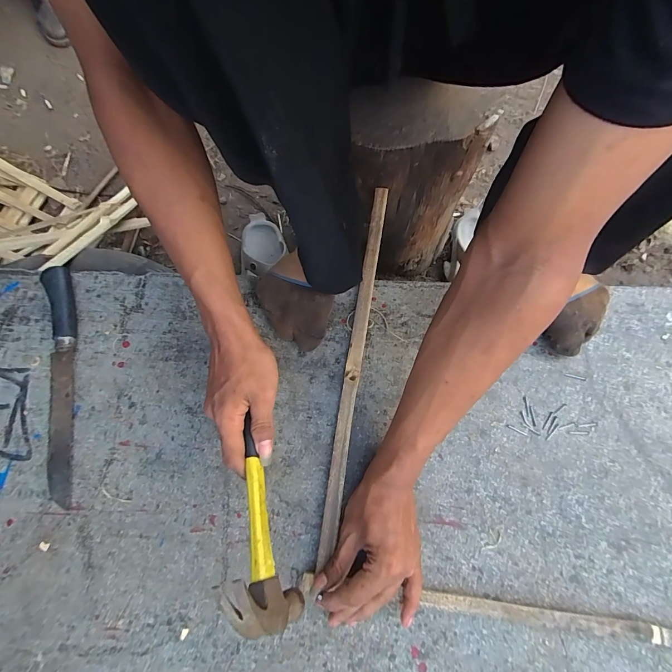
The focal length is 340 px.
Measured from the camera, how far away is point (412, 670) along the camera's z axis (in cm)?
31.5

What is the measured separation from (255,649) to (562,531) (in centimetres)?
32.9

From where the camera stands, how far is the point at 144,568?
0.347 m

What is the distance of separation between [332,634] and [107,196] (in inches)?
40.66

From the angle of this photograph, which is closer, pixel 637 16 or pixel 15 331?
pixel 637 16

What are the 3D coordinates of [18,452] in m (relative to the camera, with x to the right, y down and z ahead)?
(-0.367, 0.134, 0.388)

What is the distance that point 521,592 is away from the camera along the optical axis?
13.07 inches

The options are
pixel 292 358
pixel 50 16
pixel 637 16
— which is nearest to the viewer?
pixel 637 16

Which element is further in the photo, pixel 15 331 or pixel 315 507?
pixel 15 331

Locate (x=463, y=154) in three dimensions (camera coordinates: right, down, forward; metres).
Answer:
(0.180, -0.256, 0.474)

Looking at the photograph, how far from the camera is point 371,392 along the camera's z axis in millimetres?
409

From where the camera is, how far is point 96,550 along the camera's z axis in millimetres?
353

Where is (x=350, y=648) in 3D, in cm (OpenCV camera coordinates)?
(1.4, 29.9, 32.2)

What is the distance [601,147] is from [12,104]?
55.35 inches

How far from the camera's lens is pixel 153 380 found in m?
0.417

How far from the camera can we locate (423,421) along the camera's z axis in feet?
0.954

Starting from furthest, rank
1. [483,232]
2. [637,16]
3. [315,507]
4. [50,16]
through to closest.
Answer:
1. [50,16]
2. [315,507]
3. [483,232]
4. [637,16]

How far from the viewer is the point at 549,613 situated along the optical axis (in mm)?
317

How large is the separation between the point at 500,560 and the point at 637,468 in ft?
0.603

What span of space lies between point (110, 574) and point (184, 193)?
386 mm

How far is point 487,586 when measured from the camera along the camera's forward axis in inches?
13.24

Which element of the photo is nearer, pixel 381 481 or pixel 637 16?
pixel 637 16

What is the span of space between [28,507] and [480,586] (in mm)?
486
